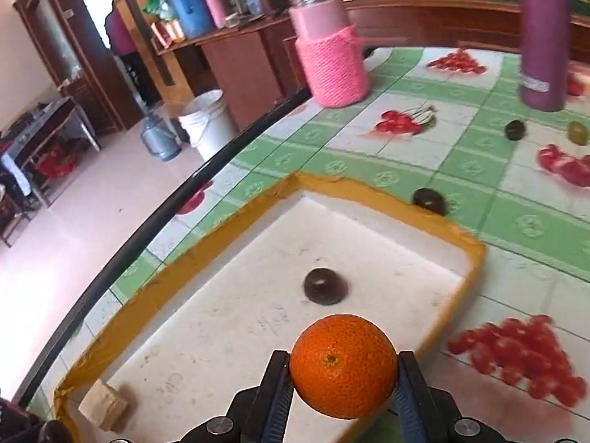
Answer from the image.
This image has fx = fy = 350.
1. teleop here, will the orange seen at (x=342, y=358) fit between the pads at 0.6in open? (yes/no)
no
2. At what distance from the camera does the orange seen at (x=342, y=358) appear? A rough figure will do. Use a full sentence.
The z-distance from the camera to the orange seen at (x=342, y=358) is 10cm.
